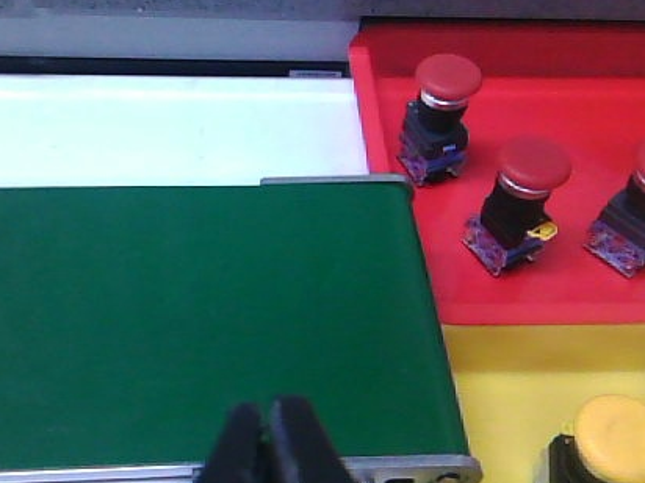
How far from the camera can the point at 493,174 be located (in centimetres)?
50.5

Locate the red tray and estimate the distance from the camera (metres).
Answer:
(551, 293), 0.447 metres

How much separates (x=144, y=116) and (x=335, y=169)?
0.446 feet

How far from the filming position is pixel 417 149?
0.48 m

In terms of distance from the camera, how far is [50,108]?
20.24 inches

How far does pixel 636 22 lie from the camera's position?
1.792ft

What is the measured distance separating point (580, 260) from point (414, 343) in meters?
0.17

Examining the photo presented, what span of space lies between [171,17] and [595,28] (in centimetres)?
28.7

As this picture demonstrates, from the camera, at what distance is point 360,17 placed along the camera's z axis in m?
0.52

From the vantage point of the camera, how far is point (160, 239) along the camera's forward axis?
1.189 ft

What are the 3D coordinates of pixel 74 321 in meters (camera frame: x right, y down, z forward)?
(-0.108, 0.035, 0.329)

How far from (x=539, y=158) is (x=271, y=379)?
0.18m

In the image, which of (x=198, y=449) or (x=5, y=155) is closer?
(x=198, y=449)

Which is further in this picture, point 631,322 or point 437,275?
point 437,275

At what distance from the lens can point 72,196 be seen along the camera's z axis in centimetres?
37.3

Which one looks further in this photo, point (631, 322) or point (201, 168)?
point (201, 168)

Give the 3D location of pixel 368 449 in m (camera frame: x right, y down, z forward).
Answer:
(0.018, 0.082, 0.304)

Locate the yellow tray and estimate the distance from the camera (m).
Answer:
(504, 411), 0.397 m

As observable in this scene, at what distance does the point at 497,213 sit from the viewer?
428 mm
